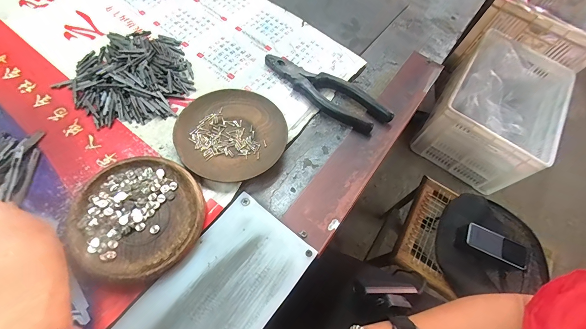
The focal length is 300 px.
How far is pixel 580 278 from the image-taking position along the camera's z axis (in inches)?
12.10

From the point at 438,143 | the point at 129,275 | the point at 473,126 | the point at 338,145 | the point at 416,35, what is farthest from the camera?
the point at 438,143

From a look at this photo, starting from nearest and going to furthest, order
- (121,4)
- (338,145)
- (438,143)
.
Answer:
(338,145)
(121,4)
(438,143)

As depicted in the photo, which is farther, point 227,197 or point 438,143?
point 438,143

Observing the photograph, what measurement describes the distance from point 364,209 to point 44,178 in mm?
902

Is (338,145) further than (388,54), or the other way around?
(388,54)

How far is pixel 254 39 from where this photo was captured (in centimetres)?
41.3

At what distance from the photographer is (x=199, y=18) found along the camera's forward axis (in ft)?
1.368

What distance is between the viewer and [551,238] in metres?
1.162

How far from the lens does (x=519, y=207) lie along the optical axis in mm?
1148

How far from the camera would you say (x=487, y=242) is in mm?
637

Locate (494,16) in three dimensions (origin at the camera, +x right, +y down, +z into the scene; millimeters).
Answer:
(810, -596, 1207)

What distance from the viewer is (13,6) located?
384mm

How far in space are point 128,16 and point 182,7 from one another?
72 millimetres

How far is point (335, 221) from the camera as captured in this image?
303 millimetres

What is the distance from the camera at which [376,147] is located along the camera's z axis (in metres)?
0.349

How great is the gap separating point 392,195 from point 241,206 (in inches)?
34.01

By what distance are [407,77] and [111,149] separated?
1.236ft

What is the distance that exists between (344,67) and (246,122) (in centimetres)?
15.7

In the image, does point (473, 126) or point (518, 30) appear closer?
point (473, 126)

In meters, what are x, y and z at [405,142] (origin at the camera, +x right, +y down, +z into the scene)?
(0.439, -0.086, 1.173)

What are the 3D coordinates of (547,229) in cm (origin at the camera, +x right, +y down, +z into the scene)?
(98.4, 25.2, 116.2)

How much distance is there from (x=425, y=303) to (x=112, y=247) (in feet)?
1.220
